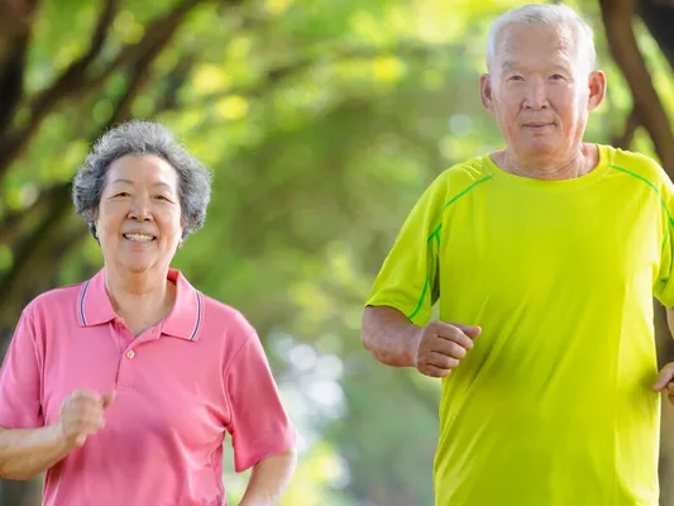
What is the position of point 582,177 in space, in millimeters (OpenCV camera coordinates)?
(575, -176, 5094)

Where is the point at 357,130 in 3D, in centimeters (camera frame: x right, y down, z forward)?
(20, -120, 2132)

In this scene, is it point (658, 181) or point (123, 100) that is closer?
point (658, 181)

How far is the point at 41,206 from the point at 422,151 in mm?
6579

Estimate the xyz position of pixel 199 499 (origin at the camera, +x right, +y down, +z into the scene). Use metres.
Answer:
(-0.33, 0.59, 5.25)

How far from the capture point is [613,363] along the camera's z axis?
4.91 metres

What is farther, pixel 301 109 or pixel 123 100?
pixel 301 109

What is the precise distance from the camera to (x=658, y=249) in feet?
16.8

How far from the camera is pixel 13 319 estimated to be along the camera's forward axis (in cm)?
2011

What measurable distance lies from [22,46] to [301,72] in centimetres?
468

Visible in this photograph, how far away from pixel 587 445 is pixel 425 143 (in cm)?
1736

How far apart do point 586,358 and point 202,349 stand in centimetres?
103

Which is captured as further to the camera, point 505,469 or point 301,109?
point 301,109

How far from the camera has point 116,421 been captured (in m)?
5.17

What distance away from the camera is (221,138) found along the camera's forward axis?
2147cm

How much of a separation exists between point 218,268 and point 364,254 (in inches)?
69.4

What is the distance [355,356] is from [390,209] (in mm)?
16409

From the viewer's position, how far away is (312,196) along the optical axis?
2282cm

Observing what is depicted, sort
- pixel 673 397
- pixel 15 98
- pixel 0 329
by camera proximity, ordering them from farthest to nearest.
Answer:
pixel 0 329
pixel 15 98
pixel 673 397

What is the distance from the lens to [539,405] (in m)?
4.90

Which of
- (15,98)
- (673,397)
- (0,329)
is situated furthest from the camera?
(0,329)

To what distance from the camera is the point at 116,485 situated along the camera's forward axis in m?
5.13

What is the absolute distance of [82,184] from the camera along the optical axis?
559 cm
